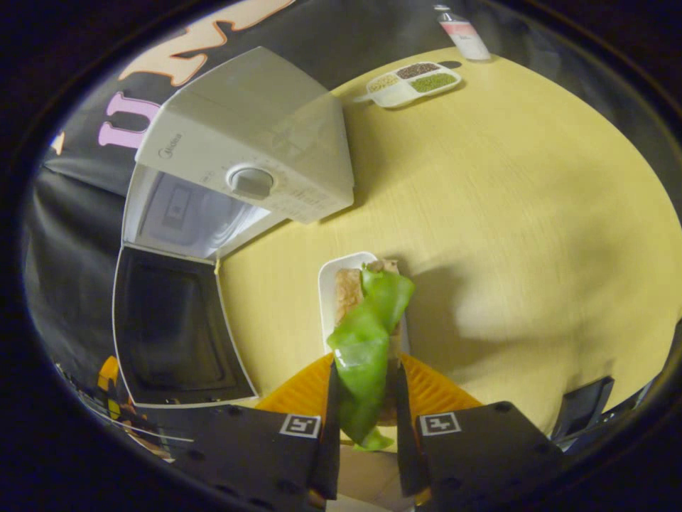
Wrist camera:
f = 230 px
If I'm looking through this camera, how far away is the spot at pixel (192, 163) (mm)? A rough figure will do. Digits only.

163

Compute the depth of the spot at pixel (208, 202) in camera coordinates. Give it in mm. A rough figure will do. Digits only.

472

what's the real distance the spot at pixel (298, 212) to the spot at pixel (285, 248)
Give it in mm. A rough figure will do. Digits only.

103

